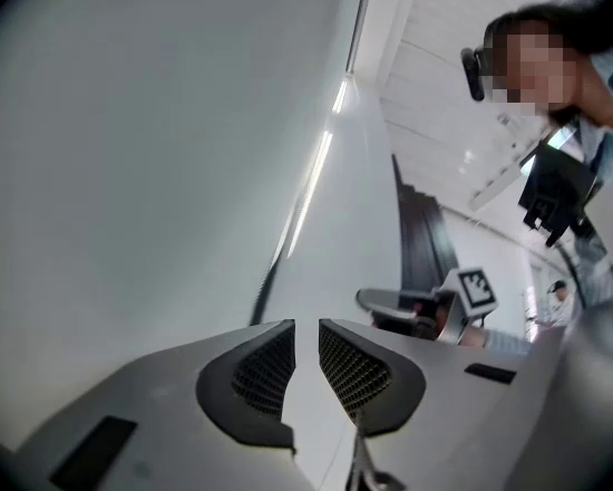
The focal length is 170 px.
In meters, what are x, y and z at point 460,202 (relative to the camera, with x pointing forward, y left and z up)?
(1.804, -2.138, 0.576)

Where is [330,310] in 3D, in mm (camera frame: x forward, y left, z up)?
(284, -42, -115)

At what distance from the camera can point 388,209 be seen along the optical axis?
389 mm

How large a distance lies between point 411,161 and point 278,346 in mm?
2162

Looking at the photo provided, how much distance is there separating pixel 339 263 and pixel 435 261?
471 millimetres

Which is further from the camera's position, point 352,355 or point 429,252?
point 429,252

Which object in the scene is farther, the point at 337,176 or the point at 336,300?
the point at 337,176

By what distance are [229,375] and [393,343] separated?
0.237 ft

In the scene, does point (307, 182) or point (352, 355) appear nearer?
point (352, 355)

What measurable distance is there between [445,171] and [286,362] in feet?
7.76

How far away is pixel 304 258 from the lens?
0.32 metres

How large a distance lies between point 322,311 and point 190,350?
0.24m

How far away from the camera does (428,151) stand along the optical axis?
55.73 inches

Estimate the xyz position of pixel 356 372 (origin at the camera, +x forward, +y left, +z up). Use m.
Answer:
(0.071, -0.025, -0.063)

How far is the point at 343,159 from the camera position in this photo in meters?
0.45

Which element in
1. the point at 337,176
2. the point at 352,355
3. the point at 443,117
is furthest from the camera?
the point at 443,117

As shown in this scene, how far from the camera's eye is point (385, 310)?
0.668 feet

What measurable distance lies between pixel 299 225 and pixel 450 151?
206.2 cm

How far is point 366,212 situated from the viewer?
1.237 ft

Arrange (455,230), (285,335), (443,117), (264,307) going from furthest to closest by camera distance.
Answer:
(455,230) → (443,117) → (264,307) → (285,335)

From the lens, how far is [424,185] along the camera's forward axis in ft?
5.92

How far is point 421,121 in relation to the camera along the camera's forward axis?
1.18m

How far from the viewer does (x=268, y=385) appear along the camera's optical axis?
0.08 m
